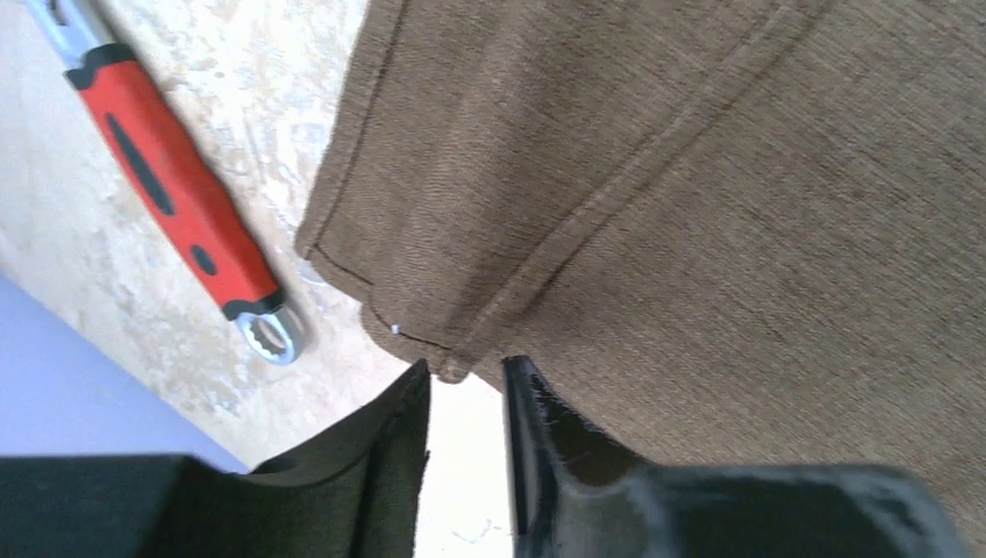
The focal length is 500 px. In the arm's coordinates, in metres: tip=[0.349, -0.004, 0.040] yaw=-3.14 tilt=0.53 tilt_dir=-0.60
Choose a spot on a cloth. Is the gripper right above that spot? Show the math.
Cloth: at (648, 192)
Where the gripper would land: (493, 343)
Gap right in the image ≈ 0.038 m
Gap up in the image ≈ 0.053 m
Image right, in the arm's axes = (cos(yaw), sin(yaw)) = (cos(-3.14), sin(-3.14)) = (-1.000, -0.002)
Image up, in the arm's axes = (-sin(yaw), cos(yaw)) = (0.002, -1.000)
Move = gap right × image right + gap up × image up = 0.038 × (-1.000, -0.002) + 0.053 × (0.002, -1.000) = (-0.038, -0.053) m
New position = tip + move = (0.349, -0.004) + (-0.038, -0.053) = (0.311, -0.057) m
Distance to move = √((-0.038)² + (-0.053)²) = 0.065 m
Lined up (within 0.02 m)? 0.065 ≥ 0.02, so no
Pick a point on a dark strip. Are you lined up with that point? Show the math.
Dark strip: at (114, 52)
Where the gripper would land: (493, 343)
Gap right in the image ≈ -0.146 m
Gap up in the image ≈ 0.076 m
Image right, in the arm's axes = (cos(yaw), sin(yaw)) = (cos(-3.14), sin(-3.14)) = (-1.000, -0.002)
Image up, in the arm's axes = (-sin(yaw), cos(yaw)) = (0.002, -1.000)
Move = gap right × image right + gap up × image up = -0.146 × (-1.000, -0.002) + 0.076 × (0.002, -1.000) = (0.146, -0.076) m
New position = tip + move = (0.349, -0.004) + (0.146, -0.076) = (0.495, -0.080) m
Distance to move = √(0.146² + (-0.076)²) = 0.165 m
Lined up (within 0.02 m)? 0.165 ≥ 0.02, so no
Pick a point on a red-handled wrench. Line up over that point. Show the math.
Red-handled wrench: at (179, 188)
Where the gripper would land: (493, 343)
Gap right in the image ≈ -0.128 m
Gap up in the image ≈ 0.031 m
Image right, in the arm's axes = (cos(yaw), sin(yaw)) = (cos(-3.14), sin(-3.14)) = (-1.000, -0.002)
Image up, in the arm's axes = (-sin(yaw), cos(yaw)) = (0.002, -1.000)
Move = gap right × image right + gap up × image up = -0.128 × (-1.000, -0.002) + 0.031 × (0.002, -1.000) = (0.128, -0.031) m
New position = tip + move = (0.349, -0.004) + (0.128, -0.031) = (0.477, -0.035) m
Distance to move = √(0.128² + (-0.031)²) = 0.132 m
Lined up before the move (within 0.02 m)? 0.132 ≥ 0.02, so no
